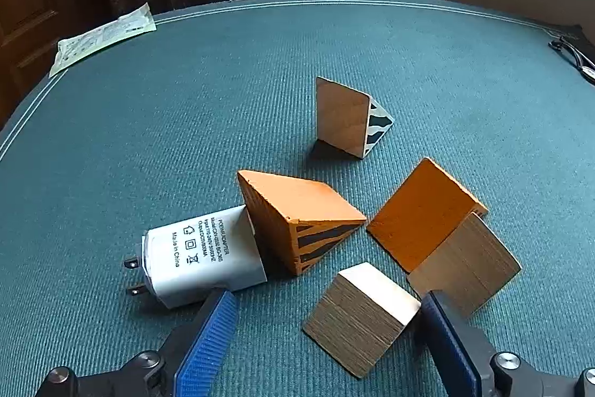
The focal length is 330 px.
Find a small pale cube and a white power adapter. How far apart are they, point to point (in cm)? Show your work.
Small pale cube: pixel (363, 314), depth ≈ 10.5 cm
White power adapter: pixel (196, 260), depth ≈ 11.1 cm
Difference across the image ≈ 6.1 cm
Depth difference = 11.1 - 10.5 = 0.6 cm
Straight-line distance = sqrt(difference across the image^2 + depth difference^2) = sqrt(6.1^2 + 0.6^2) = 6.1 cm
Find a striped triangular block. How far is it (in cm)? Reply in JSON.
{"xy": [353, 118], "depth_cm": 15.6}
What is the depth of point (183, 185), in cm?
16.2
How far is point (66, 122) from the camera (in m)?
0.20
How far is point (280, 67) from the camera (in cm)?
23.6
